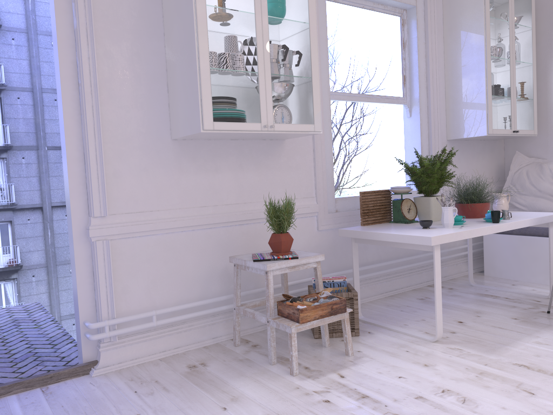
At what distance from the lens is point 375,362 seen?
248 cm

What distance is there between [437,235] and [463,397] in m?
0.87

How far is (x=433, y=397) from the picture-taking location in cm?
206

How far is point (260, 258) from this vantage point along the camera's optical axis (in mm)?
2589

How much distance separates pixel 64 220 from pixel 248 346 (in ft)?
12.0

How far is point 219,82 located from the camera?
252 cm

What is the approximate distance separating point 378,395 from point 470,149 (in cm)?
307

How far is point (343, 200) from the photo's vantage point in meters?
3.63

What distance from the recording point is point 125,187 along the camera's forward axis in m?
2.64

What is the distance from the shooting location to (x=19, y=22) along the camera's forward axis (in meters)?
5.27

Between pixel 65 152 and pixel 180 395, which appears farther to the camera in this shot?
pixel 65 152

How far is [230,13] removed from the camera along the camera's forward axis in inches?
100

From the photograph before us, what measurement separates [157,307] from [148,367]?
0.34 meters

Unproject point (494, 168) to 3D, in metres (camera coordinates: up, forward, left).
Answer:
(0.39, 4.74, -2.16)

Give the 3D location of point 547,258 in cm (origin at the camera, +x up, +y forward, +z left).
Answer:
(-41, 385, -218)

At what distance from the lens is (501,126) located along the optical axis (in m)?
4.08

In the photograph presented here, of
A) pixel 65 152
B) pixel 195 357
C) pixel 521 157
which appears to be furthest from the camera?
pixel 521 157

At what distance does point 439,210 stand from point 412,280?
93cm

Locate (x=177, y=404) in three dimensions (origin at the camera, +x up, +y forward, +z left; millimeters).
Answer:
(-875, 2129, 441)

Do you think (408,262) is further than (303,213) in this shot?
Yes

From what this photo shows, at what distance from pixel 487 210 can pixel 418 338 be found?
1001 mm

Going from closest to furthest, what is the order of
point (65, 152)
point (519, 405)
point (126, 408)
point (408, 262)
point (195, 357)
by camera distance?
1. point (519, 405)
2. point (126, 408)
3. point (65, 152)
4. point (195, 357)
5. point (408, 262)
